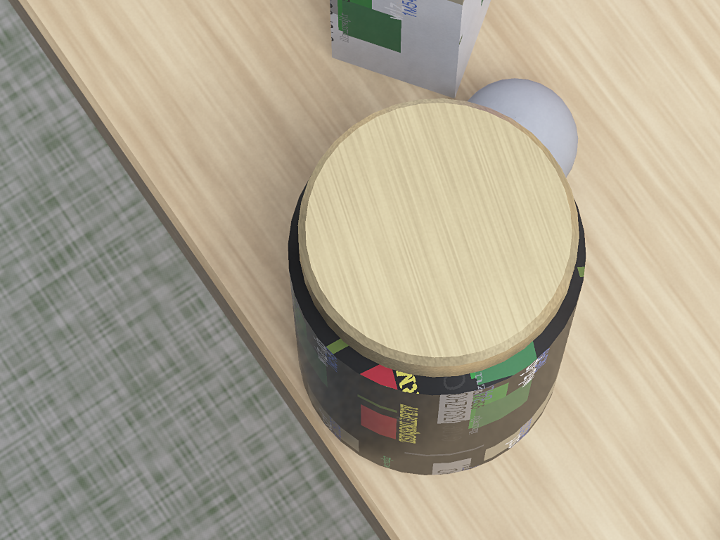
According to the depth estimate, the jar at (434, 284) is 693 mm from the camera.
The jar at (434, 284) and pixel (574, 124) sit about 138 mm from each other.
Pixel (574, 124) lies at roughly 814 mm from the camera.
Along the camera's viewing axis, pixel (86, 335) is 1631 mm out.
